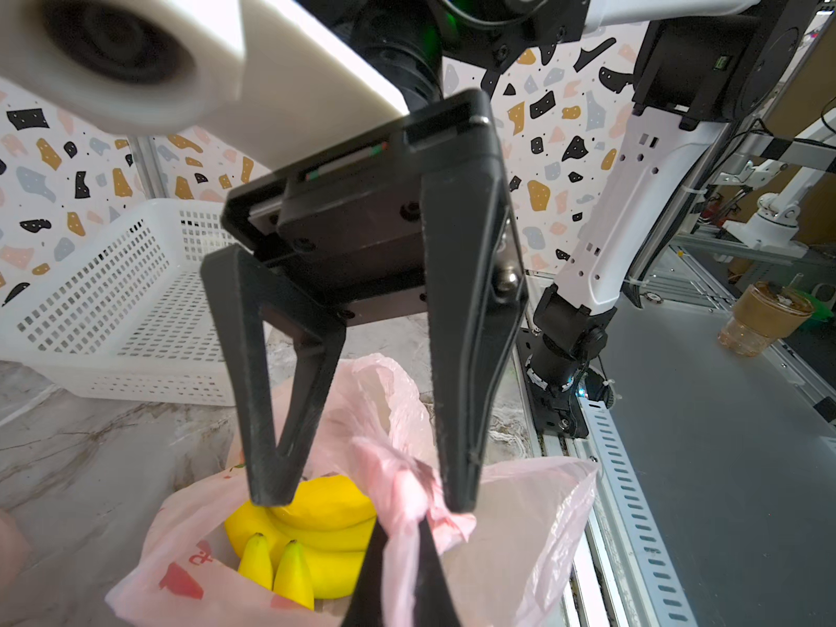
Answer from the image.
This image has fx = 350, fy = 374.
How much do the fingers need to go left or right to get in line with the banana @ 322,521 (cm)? 6.5 cm left
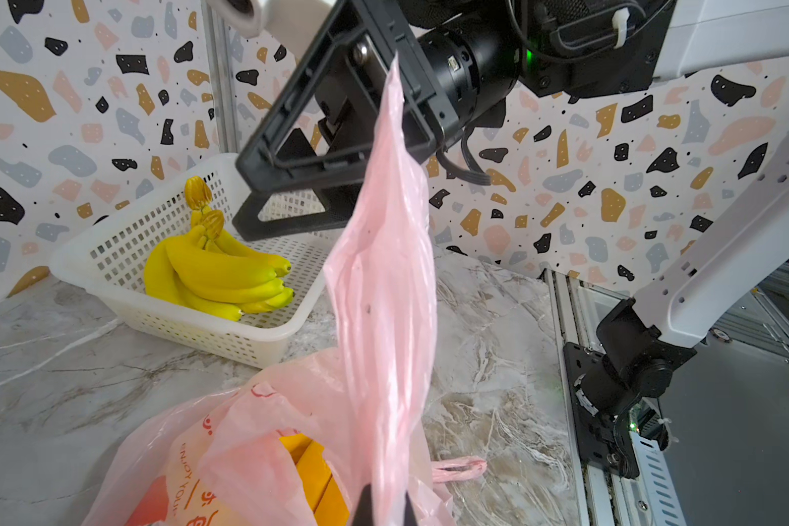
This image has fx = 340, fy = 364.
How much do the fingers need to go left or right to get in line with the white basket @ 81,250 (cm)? 32.6 cm left
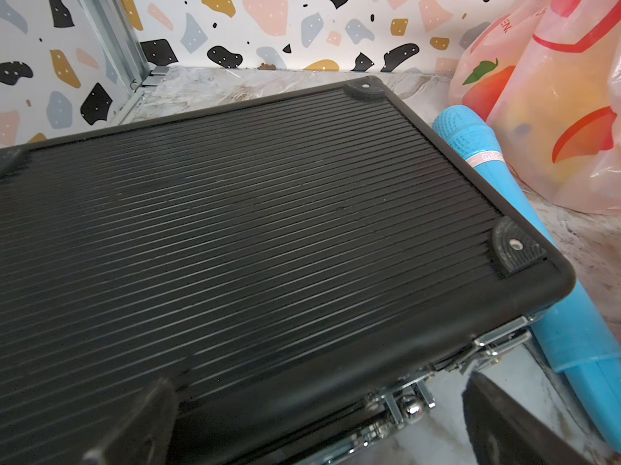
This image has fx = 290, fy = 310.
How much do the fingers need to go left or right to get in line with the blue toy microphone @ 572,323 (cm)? 13.2 cm right
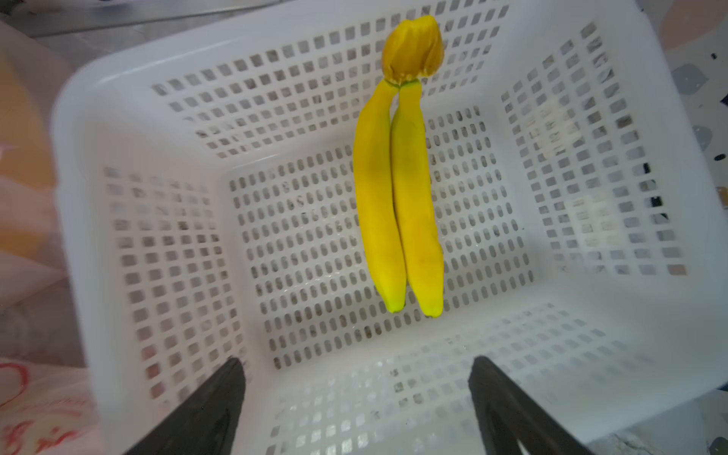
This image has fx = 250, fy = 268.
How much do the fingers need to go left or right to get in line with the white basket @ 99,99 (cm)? 15.3 cm left
